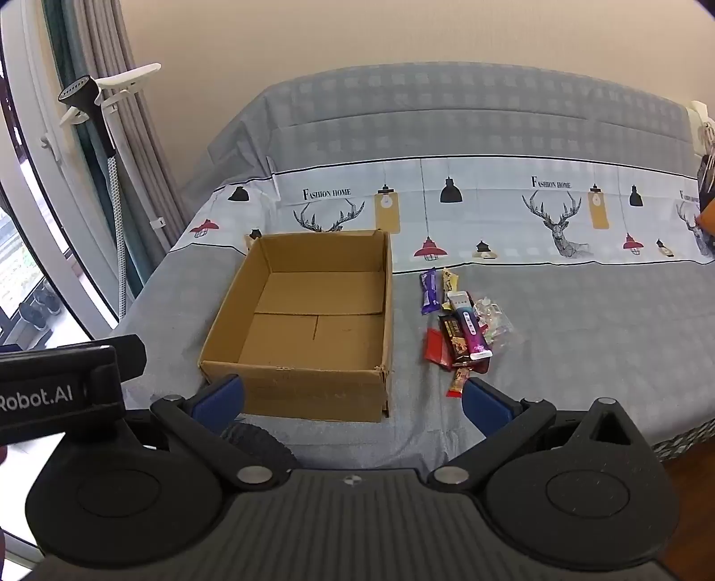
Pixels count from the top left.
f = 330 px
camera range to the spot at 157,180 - 99.6 centimeters
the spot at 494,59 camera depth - 71.4 centimeters
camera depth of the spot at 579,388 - 47.7 centimeters
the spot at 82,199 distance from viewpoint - 85.9 centimeters
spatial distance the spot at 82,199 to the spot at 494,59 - 141.9 centimeters
